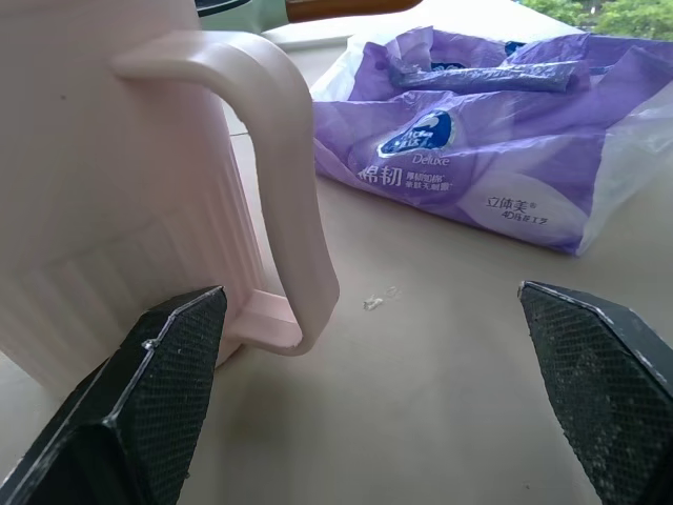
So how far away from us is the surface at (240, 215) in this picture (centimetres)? around 11.0 cm
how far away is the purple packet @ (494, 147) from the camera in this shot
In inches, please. around 5.9 in
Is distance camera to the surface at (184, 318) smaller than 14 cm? yes
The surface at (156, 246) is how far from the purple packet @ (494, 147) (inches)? around 4.7 in
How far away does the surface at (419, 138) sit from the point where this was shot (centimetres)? around 16.5 cm
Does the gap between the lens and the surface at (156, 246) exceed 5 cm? yes
